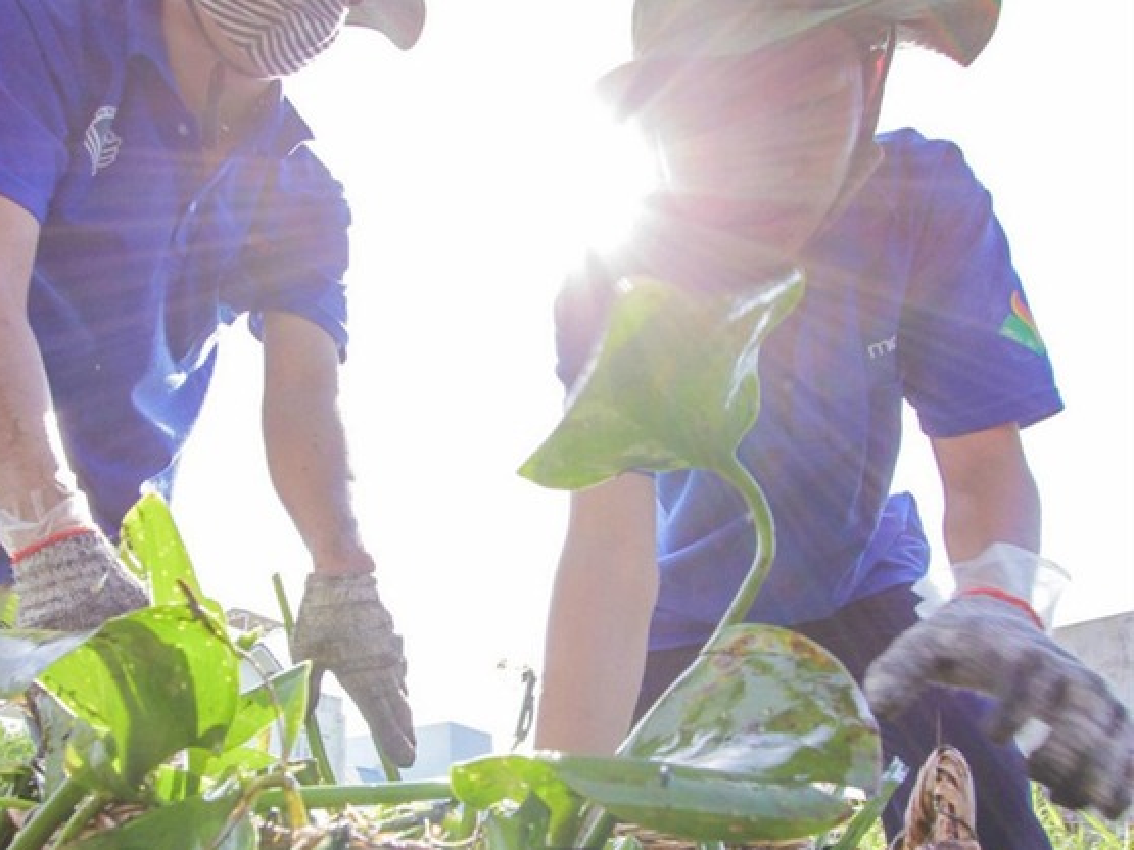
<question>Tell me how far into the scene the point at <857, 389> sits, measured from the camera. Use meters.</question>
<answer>1.22 meters</answer>
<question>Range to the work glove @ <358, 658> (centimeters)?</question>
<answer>132 centimeters</answer>
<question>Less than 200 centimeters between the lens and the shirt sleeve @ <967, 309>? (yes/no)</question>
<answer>yes</answer>
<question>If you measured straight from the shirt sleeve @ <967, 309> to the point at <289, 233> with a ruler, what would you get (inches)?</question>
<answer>27 inches</answer>
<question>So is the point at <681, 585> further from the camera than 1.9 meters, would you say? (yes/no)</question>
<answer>no</answer>
